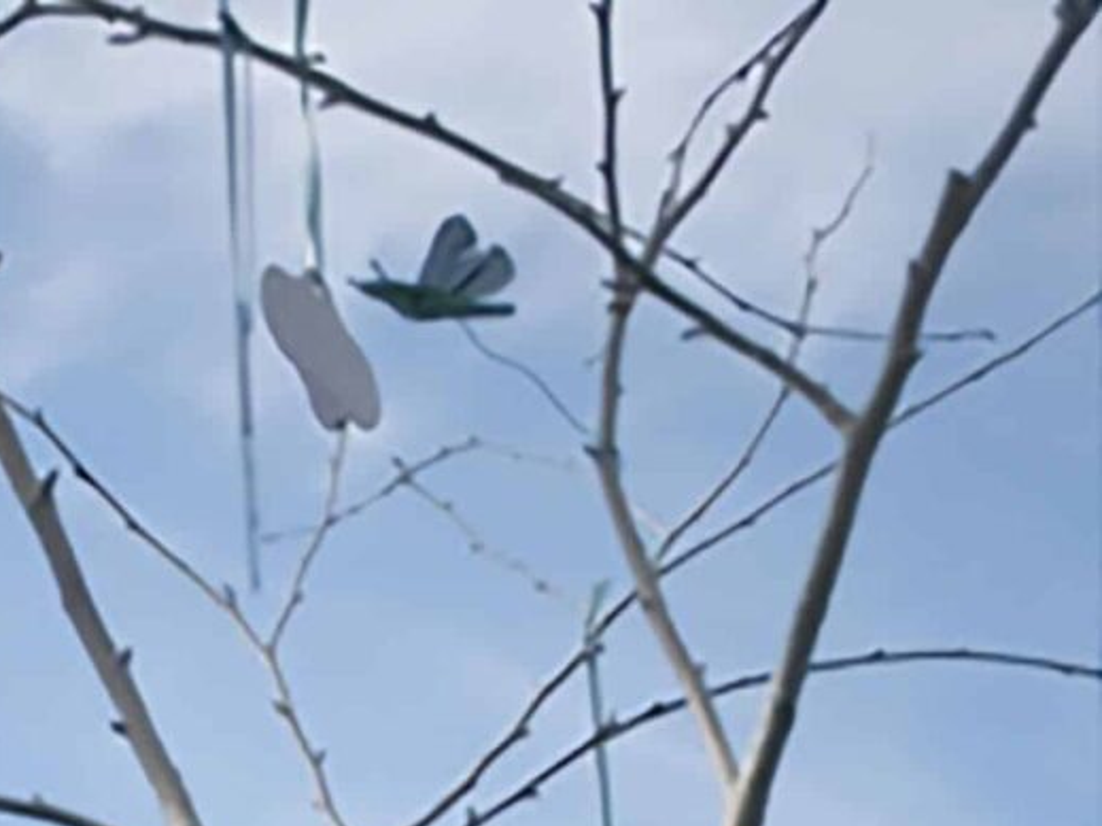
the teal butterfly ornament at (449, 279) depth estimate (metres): 1.40
